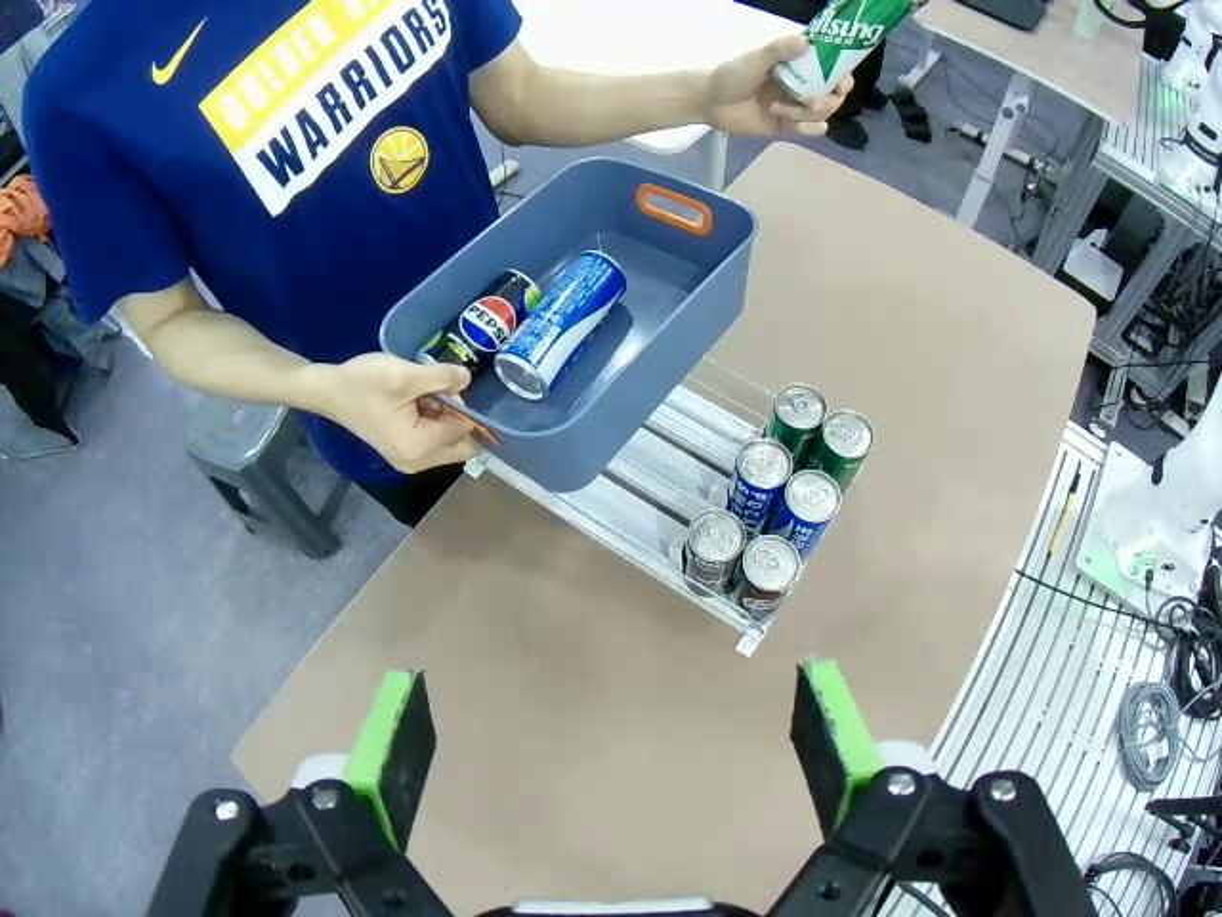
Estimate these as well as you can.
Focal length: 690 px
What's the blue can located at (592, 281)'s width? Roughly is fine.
4cm

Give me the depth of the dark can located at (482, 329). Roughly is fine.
54cm

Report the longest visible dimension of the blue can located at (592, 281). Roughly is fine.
14cm

